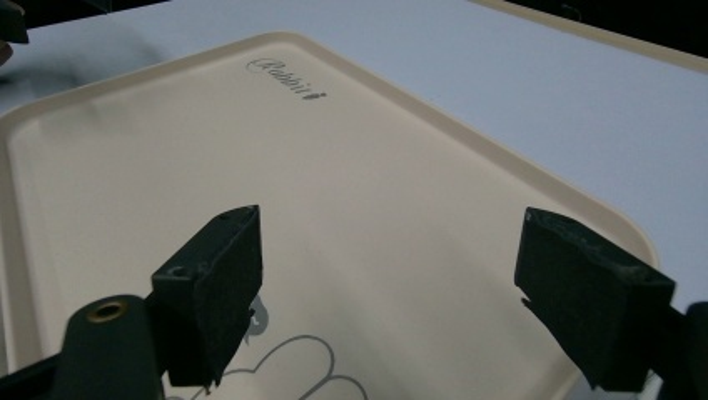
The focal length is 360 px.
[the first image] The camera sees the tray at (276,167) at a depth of 24.2 cm.
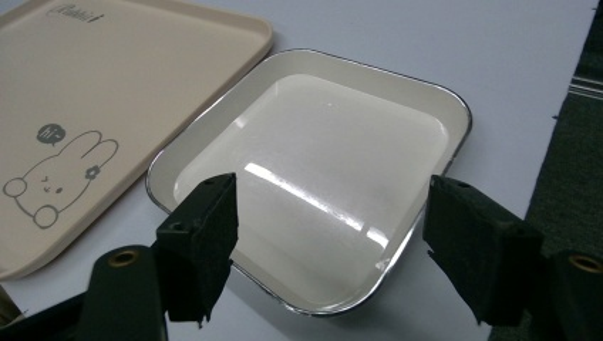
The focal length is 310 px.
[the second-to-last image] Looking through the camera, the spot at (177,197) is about 22.7 cm away.
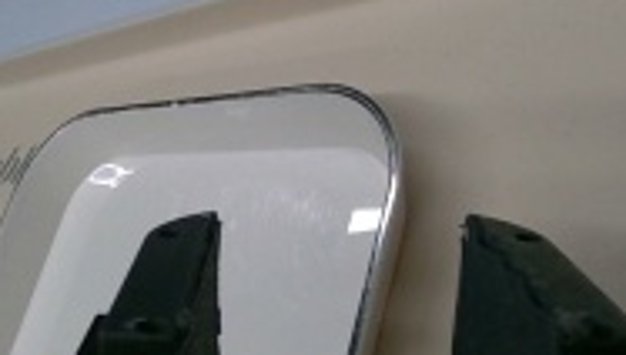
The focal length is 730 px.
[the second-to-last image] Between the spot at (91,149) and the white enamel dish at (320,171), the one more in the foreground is the white enamel dish at (320,171).
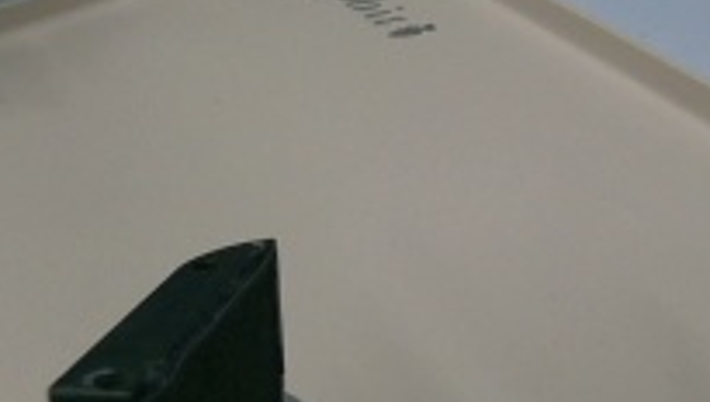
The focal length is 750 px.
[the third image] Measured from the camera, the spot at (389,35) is 19.9 cm away.
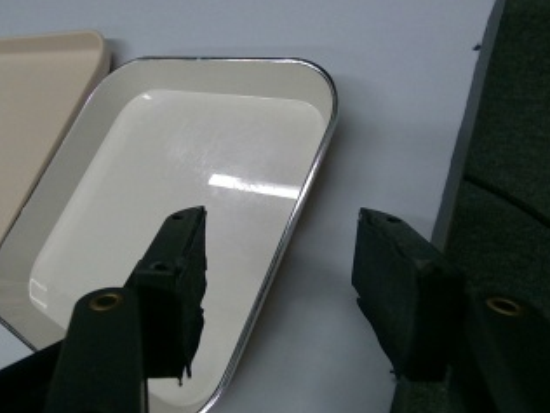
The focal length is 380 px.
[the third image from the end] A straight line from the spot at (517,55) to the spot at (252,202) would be 7.8 cm long.
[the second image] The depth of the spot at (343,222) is 16.5 cm.
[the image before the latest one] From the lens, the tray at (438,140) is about 26.5 cm away.
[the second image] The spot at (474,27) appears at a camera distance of 23.4 cm.
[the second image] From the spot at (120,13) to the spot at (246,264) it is 35.0 cm.
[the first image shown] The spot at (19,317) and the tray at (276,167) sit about 14.9 cm from each other.
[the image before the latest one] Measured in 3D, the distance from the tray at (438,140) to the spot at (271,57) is 9.2 cm.
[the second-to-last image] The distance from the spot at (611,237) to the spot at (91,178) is 18.0 cm.
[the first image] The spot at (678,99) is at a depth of 27.6 cm.
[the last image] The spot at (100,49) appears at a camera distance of 23.4 cm.
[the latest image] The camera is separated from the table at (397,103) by 15.4 cm.
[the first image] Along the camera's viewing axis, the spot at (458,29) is 38.3 cm out.
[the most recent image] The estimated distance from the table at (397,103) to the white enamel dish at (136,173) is 12.9 cm.
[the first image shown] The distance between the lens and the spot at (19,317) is 16.6 cm.
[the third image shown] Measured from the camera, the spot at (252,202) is 20.2 cm away.
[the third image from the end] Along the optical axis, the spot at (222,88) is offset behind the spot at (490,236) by 13.5 cm.
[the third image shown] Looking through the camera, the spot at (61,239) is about 24.8 cm away.
